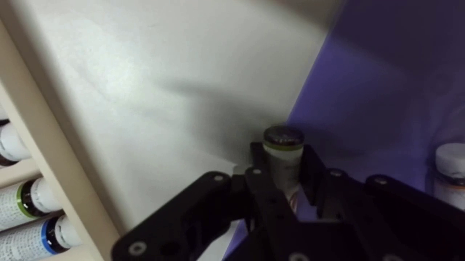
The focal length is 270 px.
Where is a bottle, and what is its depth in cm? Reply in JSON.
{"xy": [28, 200], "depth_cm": 15.2}
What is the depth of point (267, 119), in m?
0.171
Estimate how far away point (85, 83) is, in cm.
15.6
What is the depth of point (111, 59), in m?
0.152
